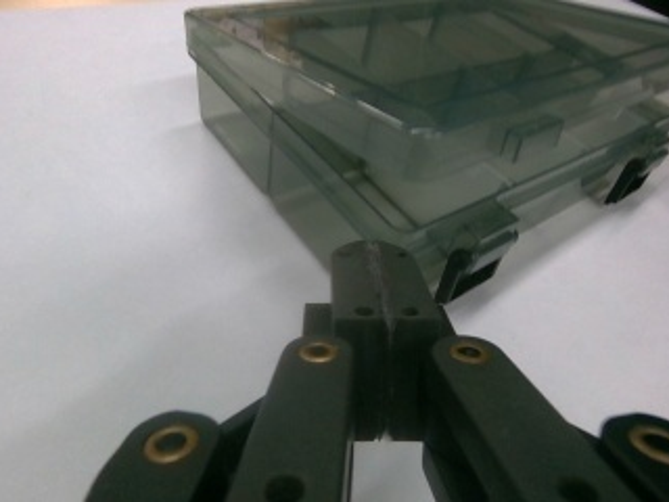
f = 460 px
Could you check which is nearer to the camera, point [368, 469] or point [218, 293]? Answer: Point [368, 469].
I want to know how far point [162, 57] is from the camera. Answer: 9.4 inches.
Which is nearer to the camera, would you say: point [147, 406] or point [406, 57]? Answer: Point [147, 406].
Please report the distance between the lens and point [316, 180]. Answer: 5.4 inches.
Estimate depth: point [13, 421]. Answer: 4.3 inches.
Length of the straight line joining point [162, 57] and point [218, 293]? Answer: 6.3 inches.
